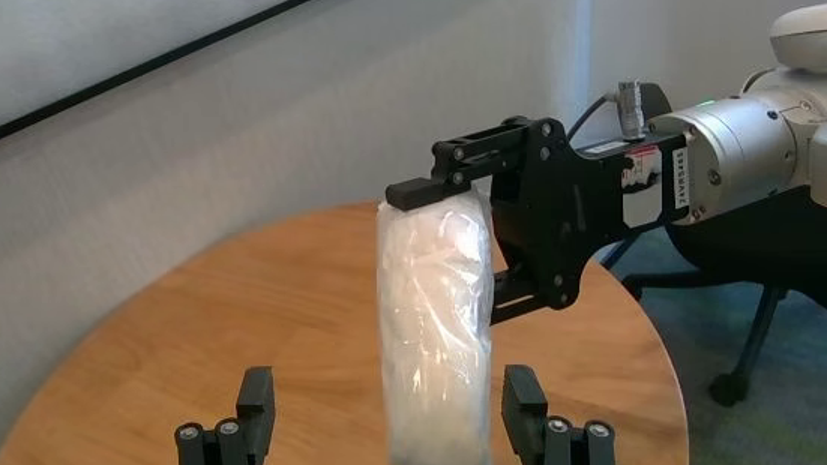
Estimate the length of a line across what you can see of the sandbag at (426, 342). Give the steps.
Actual span ≈ 3.8 cm
Endpoints: (380, 342), (491, 342)
Span in pixels = 491 − 380 = 111 px
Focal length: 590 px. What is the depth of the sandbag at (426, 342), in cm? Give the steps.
Depth = focal length × actual span ÷ span in pixels = 590 × 3.8 ÷ 111 = 20.2 cm
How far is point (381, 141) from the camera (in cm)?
94.3
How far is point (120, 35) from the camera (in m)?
0.616
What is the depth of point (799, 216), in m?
1.011
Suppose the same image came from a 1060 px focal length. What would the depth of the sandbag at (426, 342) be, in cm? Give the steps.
Depth = focal length × actual span ÷ span in pixels = 1060 × 3.8 ÷ 111 = 36.3 cm
